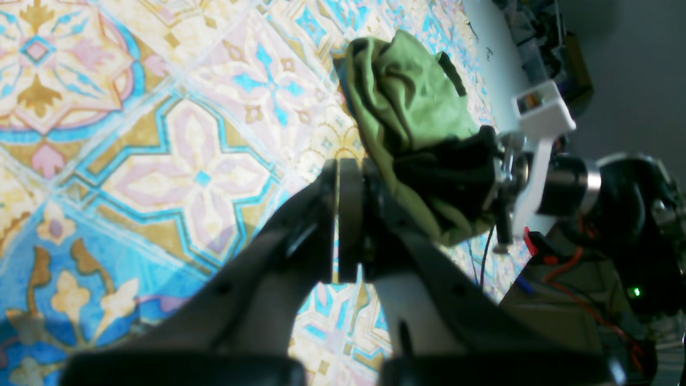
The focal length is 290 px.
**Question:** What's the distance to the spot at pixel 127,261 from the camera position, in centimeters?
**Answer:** 13 centimeters.

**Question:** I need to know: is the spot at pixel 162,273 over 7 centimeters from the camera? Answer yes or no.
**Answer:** Yes.

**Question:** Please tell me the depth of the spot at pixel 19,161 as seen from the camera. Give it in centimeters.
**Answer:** 11 centimeters.

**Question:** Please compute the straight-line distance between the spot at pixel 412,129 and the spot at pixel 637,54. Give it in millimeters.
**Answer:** 1852 millimeters.

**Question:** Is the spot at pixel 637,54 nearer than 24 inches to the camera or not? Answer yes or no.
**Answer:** No.

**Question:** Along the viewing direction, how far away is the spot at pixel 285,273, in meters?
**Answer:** 0.08 meters.

